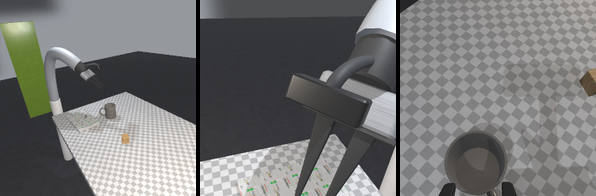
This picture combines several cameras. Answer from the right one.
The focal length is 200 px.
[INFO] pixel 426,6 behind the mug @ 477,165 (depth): 14.5 cm
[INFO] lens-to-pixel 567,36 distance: 43.8 cm
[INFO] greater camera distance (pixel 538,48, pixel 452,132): Pixel 538,48
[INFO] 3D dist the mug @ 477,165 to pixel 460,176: 3.0 cm
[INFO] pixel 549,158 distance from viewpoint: 31.9 cm
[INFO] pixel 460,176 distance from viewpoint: 29.3 cm
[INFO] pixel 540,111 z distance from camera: 35.5 cm
